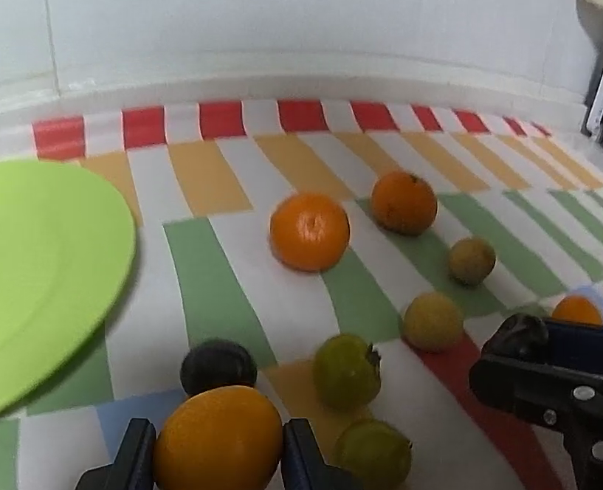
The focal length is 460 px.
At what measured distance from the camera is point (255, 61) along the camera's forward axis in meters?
0.379

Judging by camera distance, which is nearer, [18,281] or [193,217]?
[18,281]

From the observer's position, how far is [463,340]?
21.2 centimetres

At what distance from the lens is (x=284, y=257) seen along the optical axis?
225mm

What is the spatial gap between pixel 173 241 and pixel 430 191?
156 mm

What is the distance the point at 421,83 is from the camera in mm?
449

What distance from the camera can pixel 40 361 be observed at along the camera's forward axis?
147 millimetres

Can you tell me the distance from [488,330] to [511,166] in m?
0.252

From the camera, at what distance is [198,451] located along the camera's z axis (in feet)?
0.312

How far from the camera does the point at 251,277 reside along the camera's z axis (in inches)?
8.89

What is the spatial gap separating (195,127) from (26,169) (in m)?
0.142

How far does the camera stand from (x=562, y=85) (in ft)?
1.849

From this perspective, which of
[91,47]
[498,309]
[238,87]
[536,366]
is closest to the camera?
[536,366]

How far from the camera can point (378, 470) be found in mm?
133

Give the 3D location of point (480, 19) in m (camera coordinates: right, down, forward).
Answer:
(0.213, -0.261, 0.447)

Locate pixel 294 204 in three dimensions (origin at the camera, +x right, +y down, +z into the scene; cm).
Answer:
(-0.3, -2.0, 22.5)

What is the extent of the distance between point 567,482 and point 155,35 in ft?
1.301

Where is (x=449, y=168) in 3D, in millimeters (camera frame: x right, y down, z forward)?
(128, -68, 374)

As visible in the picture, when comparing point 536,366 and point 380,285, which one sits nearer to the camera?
point 536,366

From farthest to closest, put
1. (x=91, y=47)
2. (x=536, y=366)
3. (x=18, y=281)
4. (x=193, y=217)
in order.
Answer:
(x=91, y=47)
(x=193, y=217)
(x=18, y=281)
(x=536, y=366)

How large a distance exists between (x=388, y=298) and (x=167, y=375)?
11.7cm

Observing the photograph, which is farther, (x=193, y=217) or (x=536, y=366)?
(x=193, y=217)

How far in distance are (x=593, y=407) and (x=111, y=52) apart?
37.5 cm
